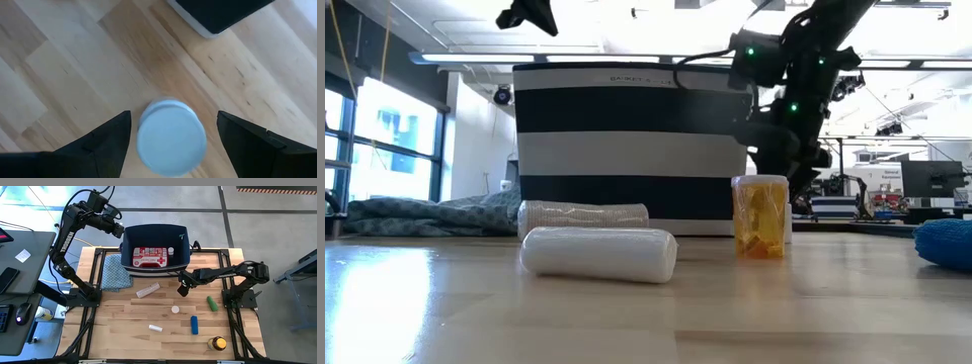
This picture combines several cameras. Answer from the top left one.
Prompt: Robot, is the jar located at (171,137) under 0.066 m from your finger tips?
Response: yes

